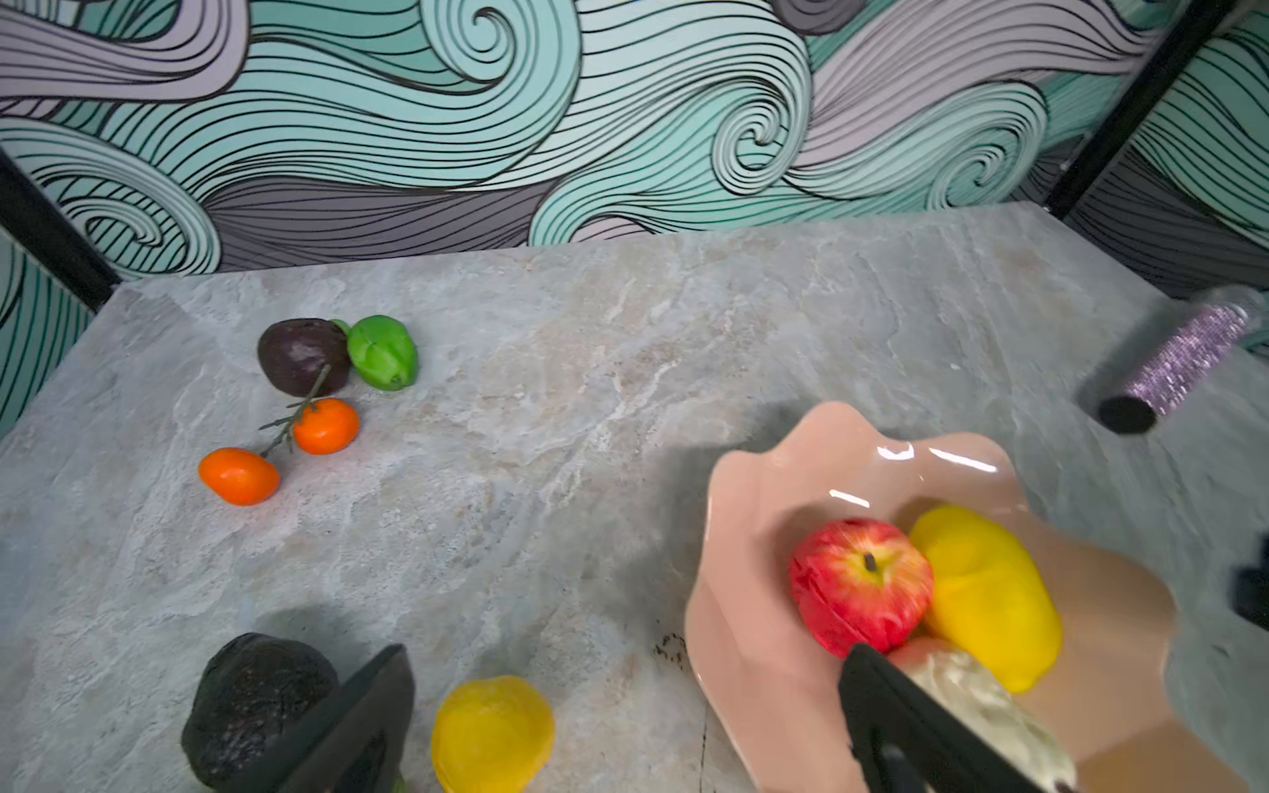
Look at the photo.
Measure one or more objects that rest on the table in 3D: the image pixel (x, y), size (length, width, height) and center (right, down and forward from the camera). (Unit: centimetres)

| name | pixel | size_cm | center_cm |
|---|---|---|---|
| orange cherry tomato | [242, 477] | [3.2, 3.0, 4.2] | [-26.2, 5.5, 29.6] |
| orange cherry tomato | [330, 425] | [3.7, 3.0, 3.0] | [-22.7, 2.6, 33.0] |

